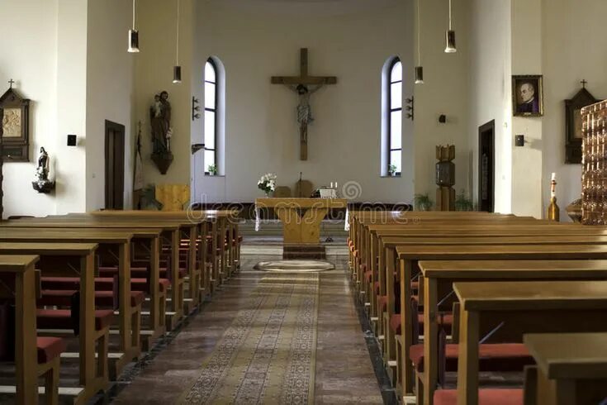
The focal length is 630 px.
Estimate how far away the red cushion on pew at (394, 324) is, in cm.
334.6
